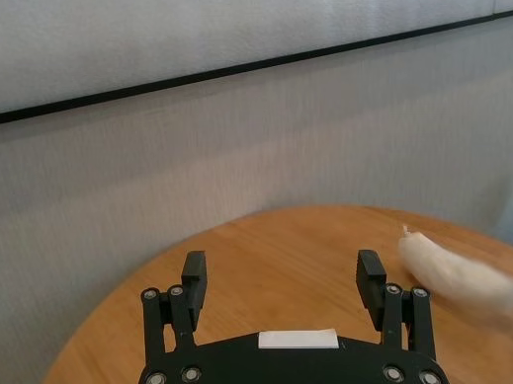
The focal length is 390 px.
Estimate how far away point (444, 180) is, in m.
0.890
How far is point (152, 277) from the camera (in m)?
0.519
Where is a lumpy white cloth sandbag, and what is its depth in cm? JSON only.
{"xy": [467, 280], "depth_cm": 40.6}
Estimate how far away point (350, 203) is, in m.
0.756
